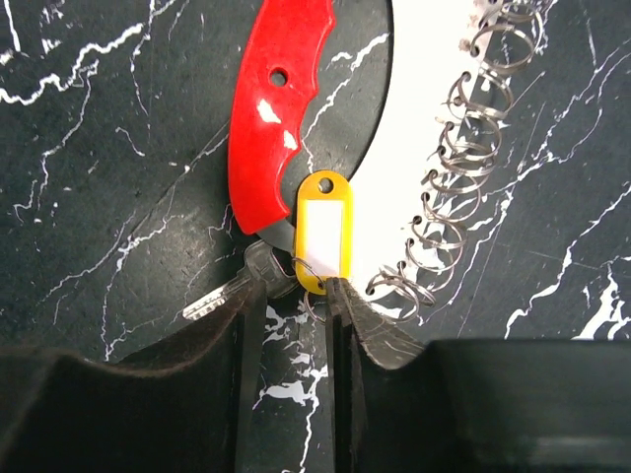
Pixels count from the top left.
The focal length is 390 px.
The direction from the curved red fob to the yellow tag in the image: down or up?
down

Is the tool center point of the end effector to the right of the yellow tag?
no

